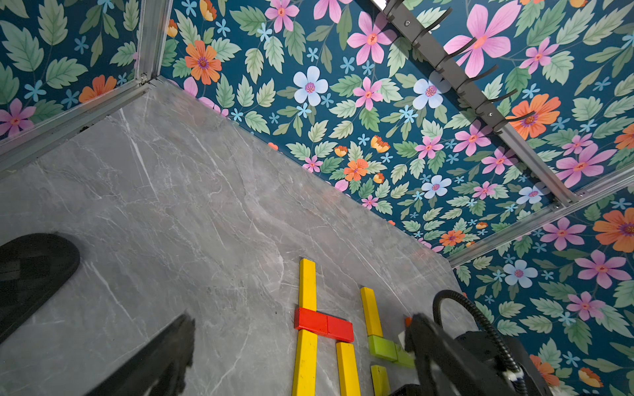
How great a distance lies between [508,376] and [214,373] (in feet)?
1.055

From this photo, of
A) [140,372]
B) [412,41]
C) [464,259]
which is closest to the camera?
[140,372]

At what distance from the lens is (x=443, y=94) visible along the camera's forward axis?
537 mm

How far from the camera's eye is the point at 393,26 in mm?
464

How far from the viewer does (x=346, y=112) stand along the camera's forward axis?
0.568 metres

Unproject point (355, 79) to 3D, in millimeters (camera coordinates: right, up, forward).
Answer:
(114, 267, 524)

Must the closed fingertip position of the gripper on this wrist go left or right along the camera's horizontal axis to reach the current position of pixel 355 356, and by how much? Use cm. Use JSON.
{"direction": "right", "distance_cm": 8.7}

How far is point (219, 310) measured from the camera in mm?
313

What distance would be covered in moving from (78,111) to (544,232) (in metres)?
1.268

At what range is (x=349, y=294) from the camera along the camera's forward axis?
0.469 metres

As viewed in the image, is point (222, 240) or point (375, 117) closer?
point (222, 240)

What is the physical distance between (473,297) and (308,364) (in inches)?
31.44

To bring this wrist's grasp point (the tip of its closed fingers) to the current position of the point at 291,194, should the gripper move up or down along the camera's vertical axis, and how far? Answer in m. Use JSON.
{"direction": "up", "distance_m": 0.063}

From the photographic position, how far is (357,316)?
448mm

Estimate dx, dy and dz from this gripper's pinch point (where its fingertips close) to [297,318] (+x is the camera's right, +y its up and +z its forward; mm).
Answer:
(-15, -132, 268)

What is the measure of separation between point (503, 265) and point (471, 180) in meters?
0.358

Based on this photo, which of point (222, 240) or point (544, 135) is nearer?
point (222, 240)

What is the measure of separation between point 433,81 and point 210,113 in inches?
21.40

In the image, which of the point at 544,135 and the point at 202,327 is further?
the point at 544,135

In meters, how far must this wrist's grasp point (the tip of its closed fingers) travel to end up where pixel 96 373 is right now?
0.266

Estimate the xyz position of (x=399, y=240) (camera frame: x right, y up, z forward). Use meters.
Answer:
(0.306, -0.127, 0.735)

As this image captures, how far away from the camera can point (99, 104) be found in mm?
425

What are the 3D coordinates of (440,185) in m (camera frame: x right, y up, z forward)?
(0.413, 0.039, 0.684)

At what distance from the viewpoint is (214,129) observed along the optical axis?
525 mm

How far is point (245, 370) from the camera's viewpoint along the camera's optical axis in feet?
0.953

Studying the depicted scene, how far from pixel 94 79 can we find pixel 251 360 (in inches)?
20.92

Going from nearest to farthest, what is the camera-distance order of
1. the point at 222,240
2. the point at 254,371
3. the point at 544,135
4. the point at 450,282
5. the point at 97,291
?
the point at 97,291 → the point at 254,371 → the point at 222,240 → the point at 544,135 → the point at 450,282
